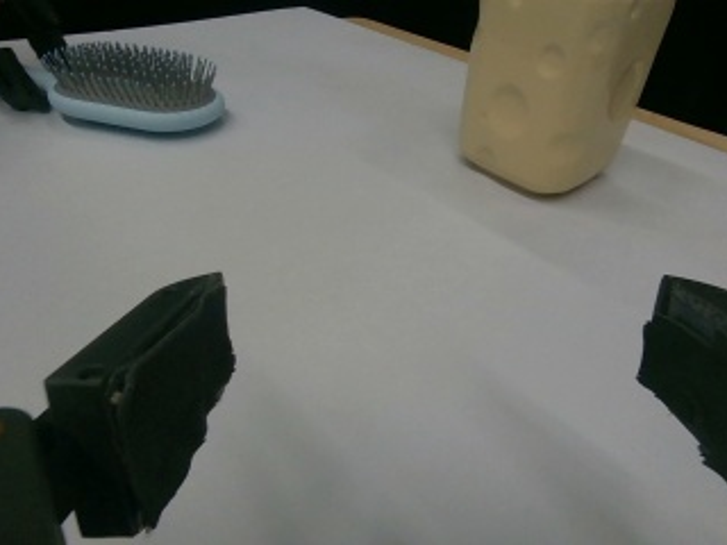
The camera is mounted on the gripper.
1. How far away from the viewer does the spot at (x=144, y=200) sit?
Estimated at 10.9 in.
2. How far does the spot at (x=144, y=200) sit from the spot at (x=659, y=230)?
My estimate is 11.4 in.
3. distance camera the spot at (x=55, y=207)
Approximately 10.6 in.
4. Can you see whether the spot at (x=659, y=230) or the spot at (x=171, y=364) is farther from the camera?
That's the spot at (x=659, y=230).
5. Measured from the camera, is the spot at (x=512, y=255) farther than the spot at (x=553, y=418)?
Yep
